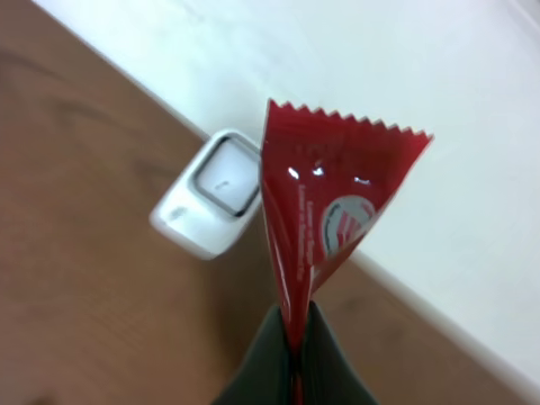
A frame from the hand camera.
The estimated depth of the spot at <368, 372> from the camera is 49.5cm.
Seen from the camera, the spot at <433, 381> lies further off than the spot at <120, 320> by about 18.6cm.
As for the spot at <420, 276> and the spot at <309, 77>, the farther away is the spot at <420, 276>.
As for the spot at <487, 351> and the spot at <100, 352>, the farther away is the spot at <487, 351>.
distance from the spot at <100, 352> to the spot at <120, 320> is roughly 3.3cm
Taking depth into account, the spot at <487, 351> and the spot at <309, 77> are 57.4cm apart.
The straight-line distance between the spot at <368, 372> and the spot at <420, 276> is 16.4cm.
